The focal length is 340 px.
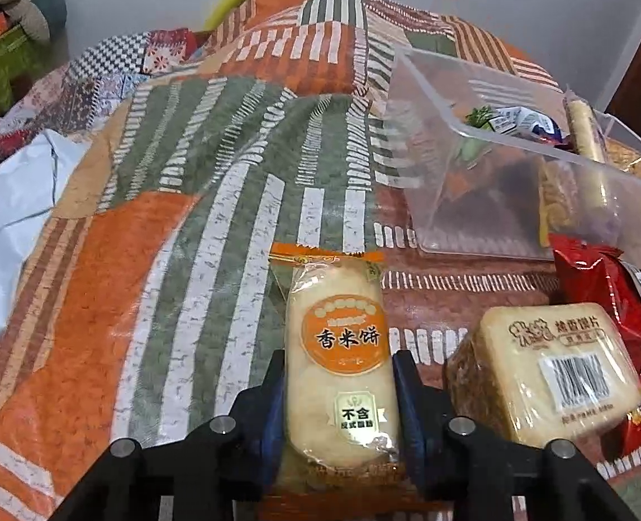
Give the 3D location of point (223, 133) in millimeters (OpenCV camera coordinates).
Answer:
(-64, -83, 207)

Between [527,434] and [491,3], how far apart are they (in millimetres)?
1781

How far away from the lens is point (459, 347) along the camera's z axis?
0.120 metres

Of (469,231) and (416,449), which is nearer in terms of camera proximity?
(416,449)

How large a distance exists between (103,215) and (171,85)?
0.410 feet

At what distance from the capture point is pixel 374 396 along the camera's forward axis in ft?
0.301

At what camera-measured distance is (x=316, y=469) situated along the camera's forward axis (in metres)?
0.079

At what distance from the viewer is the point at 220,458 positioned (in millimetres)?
67

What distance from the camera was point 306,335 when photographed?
0.107 m

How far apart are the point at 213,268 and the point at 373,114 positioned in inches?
7.84

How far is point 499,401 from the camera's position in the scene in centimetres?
9.0

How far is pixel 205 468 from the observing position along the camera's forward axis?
6.1cm

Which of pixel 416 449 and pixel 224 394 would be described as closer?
pixel 416 449

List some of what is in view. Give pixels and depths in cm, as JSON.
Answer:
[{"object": "toast pack", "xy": [548, 371], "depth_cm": 9.3}, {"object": "rice cracker pack", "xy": [341, 365], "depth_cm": 9.9}]

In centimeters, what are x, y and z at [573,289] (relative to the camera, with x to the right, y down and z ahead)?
(12.3, 1.3, 13.4)

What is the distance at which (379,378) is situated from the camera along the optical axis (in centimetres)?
9.6

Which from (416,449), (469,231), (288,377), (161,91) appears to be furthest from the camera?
(161,91)

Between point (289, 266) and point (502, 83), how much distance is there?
23.6cm
